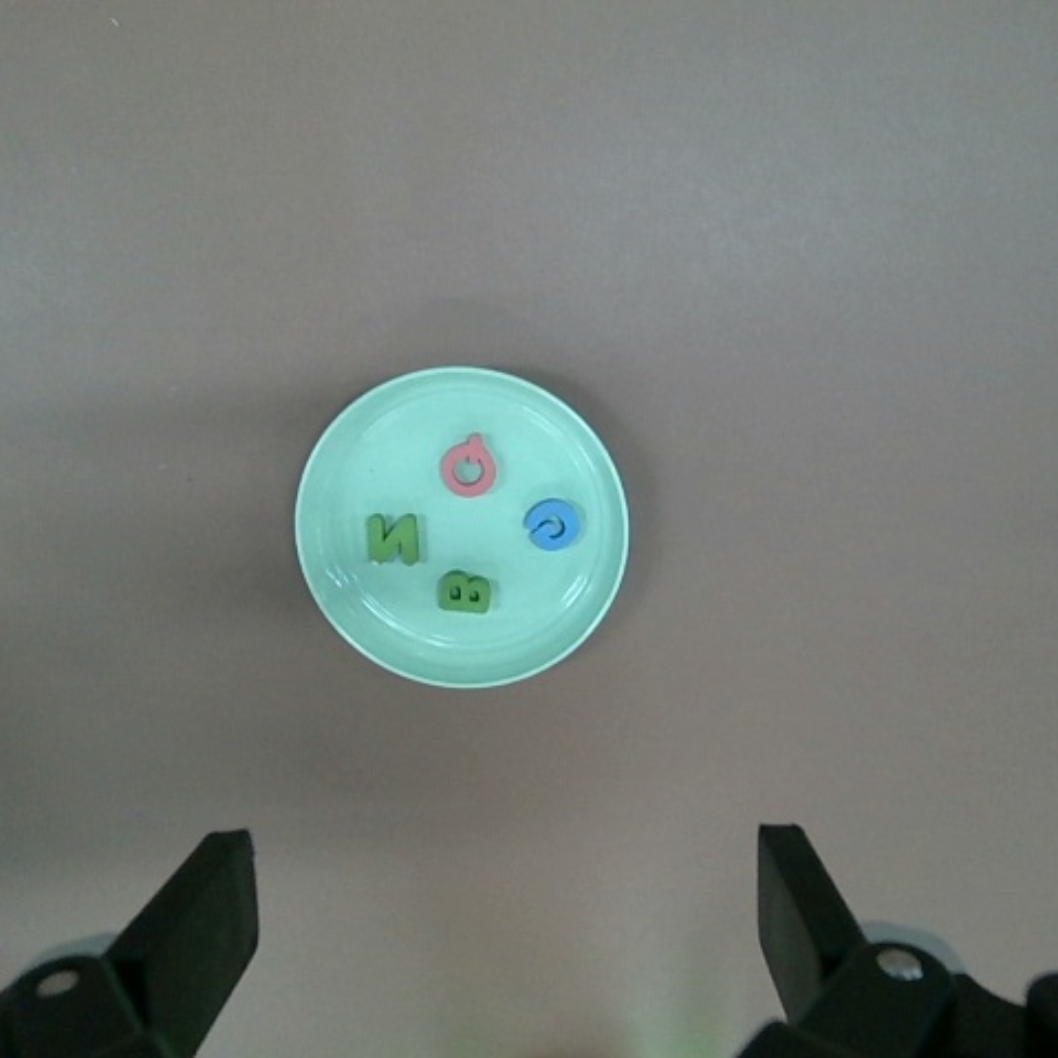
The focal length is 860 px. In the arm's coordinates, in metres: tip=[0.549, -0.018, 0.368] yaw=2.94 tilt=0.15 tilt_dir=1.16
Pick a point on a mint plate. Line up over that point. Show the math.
Mint plate: at (461, 525)
Spot straight below the gripper: (557, 474)
Error right in the image ≈ -0.059 m
Error up in the image ≈ -0.031 m
Image right, in the arm's axes = (cos(yaw), sin(yaw)) = (cos(2.94), sin(2.94)) = (-0.980, 0.200)
Image up, in the arm's axes = (-sin(yaw), cos(yaw)) = (-0.200, -0.980)
Move = error right × image right + error up × image up = -0.059 × (-0.980, 0.200) + (-0.031) × (-0.200, -0.980) = (0.064, 0.019) m
Goal = tip + move = (0.549, -0.018) + (0.064, 0.019) = (0.613, 0.001) m
Distance to move = √(0.064² + 0.019²) = 0.067 m
Lined up before the move (within 0.02 m)? 0.067 ≥ 0.02, so no
